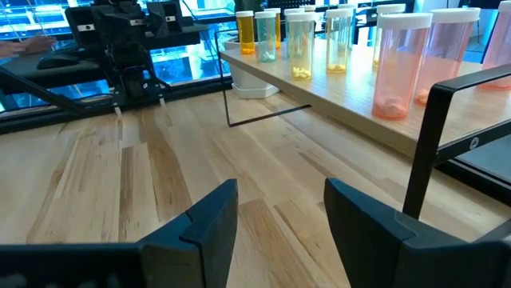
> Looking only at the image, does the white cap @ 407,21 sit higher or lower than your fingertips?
Higher.
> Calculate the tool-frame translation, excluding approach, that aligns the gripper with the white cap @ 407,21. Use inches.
2.9 inches right / 2.8 inches up.
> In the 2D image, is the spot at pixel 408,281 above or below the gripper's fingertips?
Below.
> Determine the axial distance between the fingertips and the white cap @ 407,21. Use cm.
6.8 centimetres.
